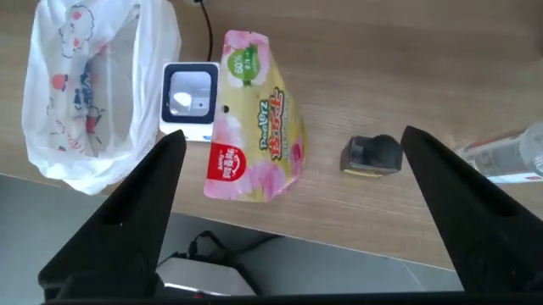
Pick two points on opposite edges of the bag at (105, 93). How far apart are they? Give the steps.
True span ≈ 21.2 cm
Endpoints: (25, 83), (159, 101)
Span in the image = √((159 − 25)² + (101 − 83)²) = 135 px
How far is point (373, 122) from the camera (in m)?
0.427
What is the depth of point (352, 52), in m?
0.438
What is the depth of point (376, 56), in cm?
43.3
